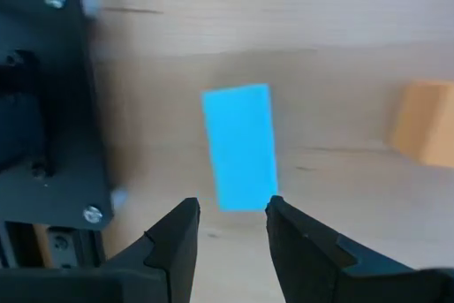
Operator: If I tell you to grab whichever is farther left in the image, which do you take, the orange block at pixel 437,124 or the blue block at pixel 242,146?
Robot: the blue block
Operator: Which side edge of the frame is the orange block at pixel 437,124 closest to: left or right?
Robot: right
